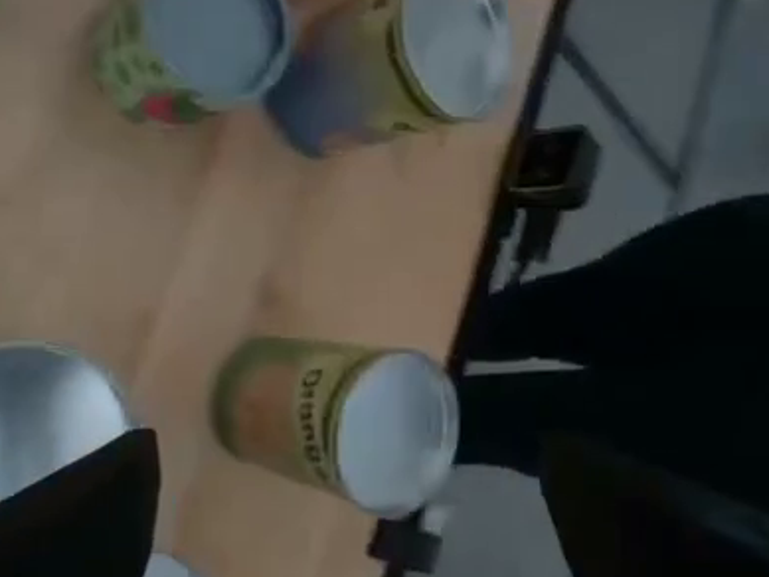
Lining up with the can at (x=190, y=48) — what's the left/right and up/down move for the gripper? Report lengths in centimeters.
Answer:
Left 5.3 cm; up 8.1 cm
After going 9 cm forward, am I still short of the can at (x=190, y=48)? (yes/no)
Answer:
Yes
